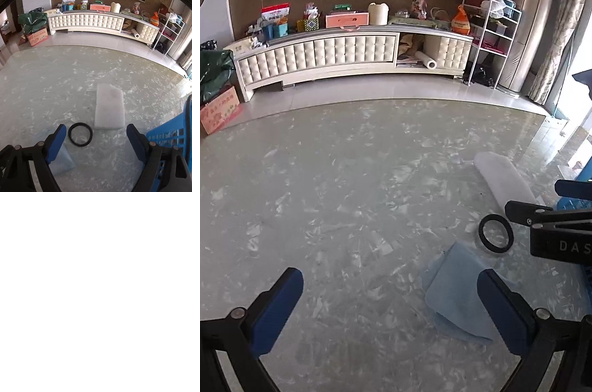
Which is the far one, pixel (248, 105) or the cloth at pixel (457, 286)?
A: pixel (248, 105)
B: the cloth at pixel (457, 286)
A
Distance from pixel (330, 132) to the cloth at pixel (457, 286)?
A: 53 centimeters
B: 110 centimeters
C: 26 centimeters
C
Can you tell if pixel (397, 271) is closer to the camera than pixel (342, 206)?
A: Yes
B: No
A
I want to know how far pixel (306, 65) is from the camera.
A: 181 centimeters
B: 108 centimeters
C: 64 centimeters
B
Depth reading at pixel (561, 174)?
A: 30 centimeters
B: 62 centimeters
A
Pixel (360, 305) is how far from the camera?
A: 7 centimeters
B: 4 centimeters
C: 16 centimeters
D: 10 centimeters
C
